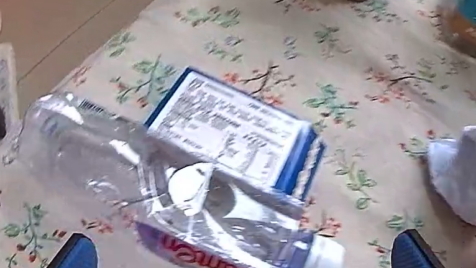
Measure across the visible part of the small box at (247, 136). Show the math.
Real size ≈ 10.7 cm
Edge pixels: (163, 96), (317, 170)
Size in pixels = √((317 - 163)² + (170 - 96)²) = 171 px
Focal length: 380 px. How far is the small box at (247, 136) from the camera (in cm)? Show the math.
Depth = focal length · real size / size in pixels = 380 · 10.7 / 171 = 23.8 cm
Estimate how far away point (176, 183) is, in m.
0.178
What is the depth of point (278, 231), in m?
0.170
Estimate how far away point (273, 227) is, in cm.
17.1
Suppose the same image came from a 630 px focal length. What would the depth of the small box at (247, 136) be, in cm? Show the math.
Depth = focal length · real size / size in pixels = 630 · 10.7 / 171 = 39.4 cm
